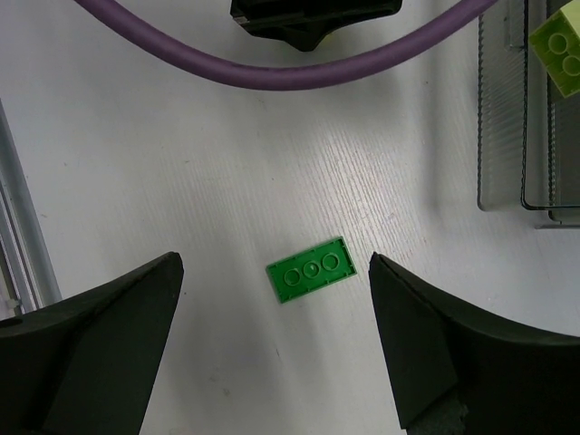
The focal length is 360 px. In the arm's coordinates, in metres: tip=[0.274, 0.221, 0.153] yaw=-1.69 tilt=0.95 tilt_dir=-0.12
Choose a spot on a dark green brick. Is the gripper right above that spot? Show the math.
Dark green brick: at (311, 268)
Where the gripper would land: (282, 254)
Gap right in the image ~ 0.024 m
Gap up in the image ~ -0.011 m
Image right, in the arm's axes = (cos(yaw), sin(yaw)) = (cos(-1.69), sin(-1.69)) = (-0.119, -0.993)
Image up, in the arm's axes = (-sin(yaw), cos(yaw)) = (0.993, -0.119)
Move = gap right * image right + gap up * image up = 0.024 * (-0.119, -0.993) + (-0.011) * (0.993, -0.119) = (-0.014, -0.023) m
Target = tip + move = (0.274, 0.221) + (-0.014, -0.023) = (0.260, 0.198) m
Length of the move = sqrt((-0.014)**2 + (-0.023)**2) = 0.027 m
Lined up (within 0.02 m)? 0.027 >= 0.02, so no
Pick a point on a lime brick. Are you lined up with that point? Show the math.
Lime brick: at (563, 53)
Where the gripper would land: (282, 254)
Gap right in the image ~ 0.170 m
Gap up in the image ~ 0.124 m
Image right, in the arm's axes = (cos(yaw), sin(yaw)) = (cos(-1.69), sin(-1.69)) = (-0.119, -0.993)
Image up, in the arm's axes = (-sin(yaw), cos(yaw)) = (0.993, -0.119)
Move = gap right * image right + gap up * image up = 0.170 * (-0.119, -0.993) + 0.124 * (0.993, -0.119) = (0.103, -0.184) m
Target = tip + move = (0.274, 0.221) + (0.103, -0.184) = (0.377, 0.037) m
Length of the move = sqrt(0.103**2 + (-0.184)**2) = 0.211 m
Lined up (within 0.02 m)? 0.211 >= 0.02, so no
